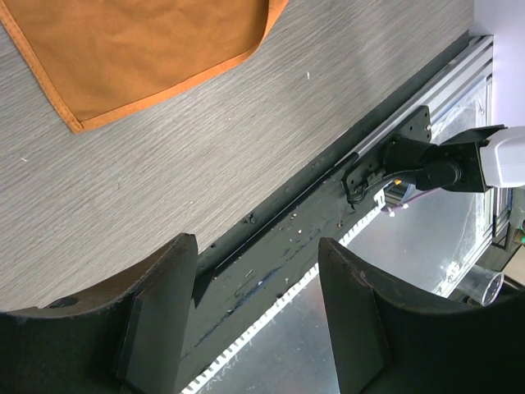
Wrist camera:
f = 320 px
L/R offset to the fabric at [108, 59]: Left 11.6 cm
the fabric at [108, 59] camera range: 24.9 cm
